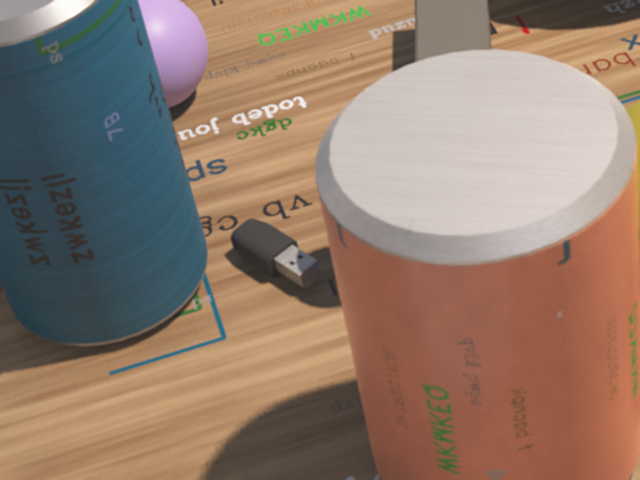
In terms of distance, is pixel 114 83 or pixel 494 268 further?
pixel 114 83

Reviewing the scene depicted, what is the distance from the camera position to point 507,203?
0.33 m

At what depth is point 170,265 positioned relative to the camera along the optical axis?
0.47 metres

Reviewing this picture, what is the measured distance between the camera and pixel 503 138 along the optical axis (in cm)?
35.0

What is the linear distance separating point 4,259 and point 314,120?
0.442 ft

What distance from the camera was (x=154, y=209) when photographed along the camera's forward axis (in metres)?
0.45

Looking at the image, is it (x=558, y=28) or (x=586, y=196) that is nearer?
(x=586, y=196)

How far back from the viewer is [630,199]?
345mm

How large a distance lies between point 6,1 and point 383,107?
4.29 inches

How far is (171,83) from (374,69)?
7.5cm

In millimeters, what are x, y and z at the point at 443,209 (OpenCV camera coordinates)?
(27, -7, 336)

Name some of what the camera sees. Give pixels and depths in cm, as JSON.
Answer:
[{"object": "can", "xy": [489, 268], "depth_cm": 33.0}]

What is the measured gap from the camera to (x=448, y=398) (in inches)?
14.25

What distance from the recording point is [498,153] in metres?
0.35

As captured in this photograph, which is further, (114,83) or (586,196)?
(114,83)

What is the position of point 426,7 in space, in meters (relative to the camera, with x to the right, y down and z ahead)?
(0.037, -0.081, 0.535)

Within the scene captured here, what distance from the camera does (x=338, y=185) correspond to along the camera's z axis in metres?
0.35
